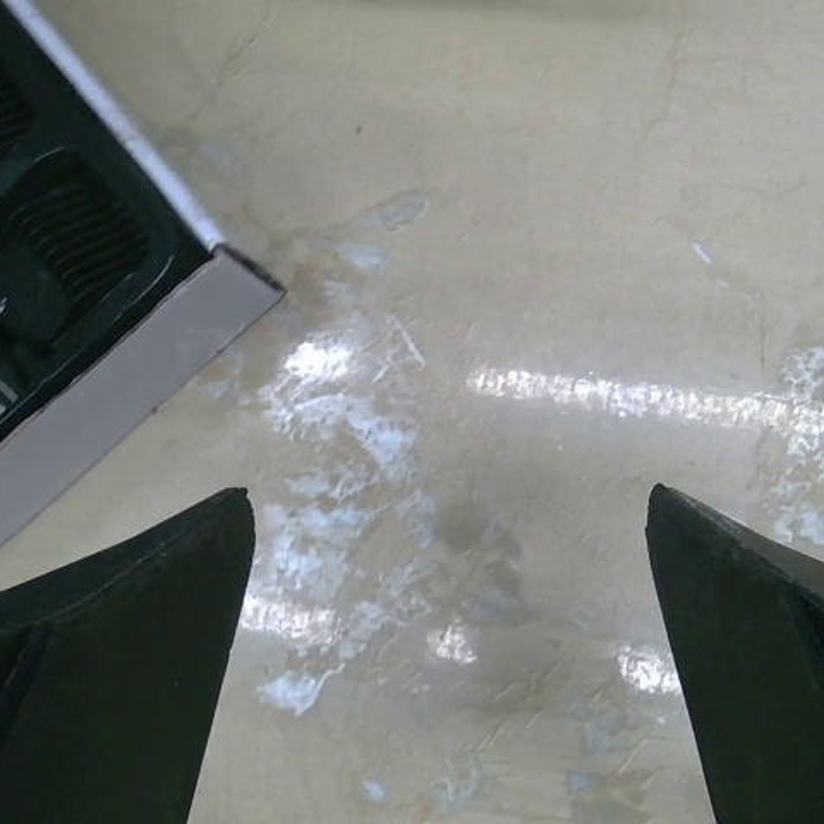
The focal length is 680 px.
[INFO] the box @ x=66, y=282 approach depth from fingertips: 9 centimetres.
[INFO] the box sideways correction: Left by 13 centimetres.
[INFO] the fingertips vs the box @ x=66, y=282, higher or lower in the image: Lower.
